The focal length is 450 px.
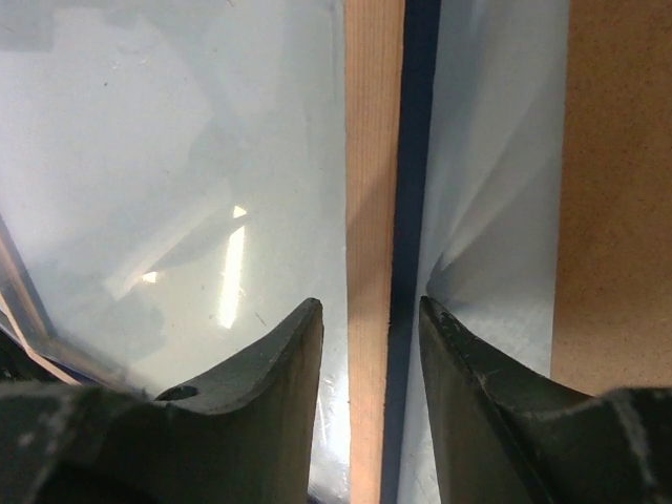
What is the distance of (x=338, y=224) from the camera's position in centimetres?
15.3

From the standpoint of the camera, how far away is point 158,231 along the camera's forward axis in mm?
221

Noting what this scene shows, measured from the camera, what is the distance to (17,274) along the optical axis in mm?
366

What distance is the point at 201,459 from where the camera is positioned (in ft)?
0.174

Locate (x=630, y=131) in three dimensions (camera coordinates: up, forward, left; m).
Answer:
(0.026, 0.091, -0.063)

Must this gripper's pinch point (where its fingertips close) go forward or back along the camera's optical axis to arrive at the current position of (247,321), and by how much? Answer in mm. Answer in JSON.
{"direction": "forward", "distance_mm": 64}

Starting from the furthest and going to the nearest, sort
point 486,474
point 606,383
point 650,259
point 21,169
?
point 21,169 > point 606,383 > point 650,259 > point 486,474

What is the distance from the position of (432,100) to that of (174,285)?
0.562 ft

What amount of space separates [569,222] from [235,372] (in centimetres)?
8.5

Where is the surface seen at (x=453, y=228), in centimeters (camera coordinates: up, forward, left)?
(0.7, 12.8, -3.4)

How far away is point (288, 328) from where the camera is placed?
113 millimetres

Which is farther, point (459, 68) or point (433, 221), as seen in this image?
point (433, 221)

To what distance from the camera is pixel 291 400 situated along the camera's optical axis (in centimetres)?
8.9

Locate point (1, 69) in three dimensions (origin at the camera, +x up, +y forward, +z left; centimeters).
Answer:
(8.9, 23.3, 16.3)

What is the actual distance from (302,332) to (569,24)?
0.089 metres

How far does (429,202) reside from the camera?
5.05 inches

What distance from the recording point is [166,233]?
217 mm

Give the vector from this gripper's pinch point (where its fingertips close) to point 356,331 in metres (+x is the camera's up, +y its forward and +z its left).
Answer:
(-0.009, 0.002, 0.005)

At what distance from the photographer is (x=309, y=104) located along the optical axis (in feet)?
0.451

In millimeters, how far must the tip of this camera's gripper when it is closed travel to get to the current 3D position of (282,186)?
52

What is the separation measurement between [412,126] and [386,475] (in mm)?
148

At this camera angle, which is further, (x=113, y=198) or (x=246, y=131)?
(x=113, y=198)

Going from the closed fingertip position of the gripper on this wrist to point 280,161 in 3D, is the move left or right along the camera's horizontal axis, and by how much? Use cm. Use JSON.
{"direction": "left", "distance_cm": 3.0}

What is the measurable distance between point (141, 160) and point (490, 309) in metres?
0.157

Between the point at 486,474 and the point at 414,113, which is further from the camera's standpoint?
the point at 414,113

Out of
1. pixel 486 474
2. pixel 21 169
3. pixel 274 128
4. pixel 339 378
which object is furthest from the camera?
pixel 21 169

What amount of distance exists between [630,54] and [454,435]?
0.083 m
